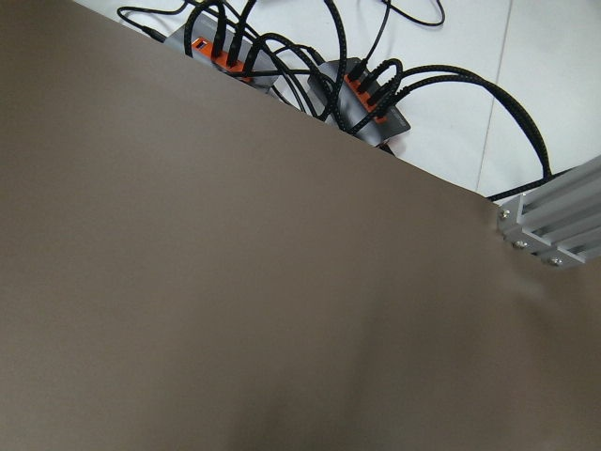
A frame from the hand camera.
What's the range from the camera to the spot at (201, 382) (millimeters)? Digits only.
248
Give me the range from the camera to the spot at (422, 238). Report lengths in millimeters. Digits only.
327
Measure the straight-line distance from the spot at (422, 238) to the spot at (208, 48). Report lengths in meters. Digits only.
0.243
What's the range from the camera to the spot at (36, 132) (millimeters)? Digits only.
269
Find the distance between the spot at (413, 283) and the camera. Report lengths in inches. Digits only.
12.3
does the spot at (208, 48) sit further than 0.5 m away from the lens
No
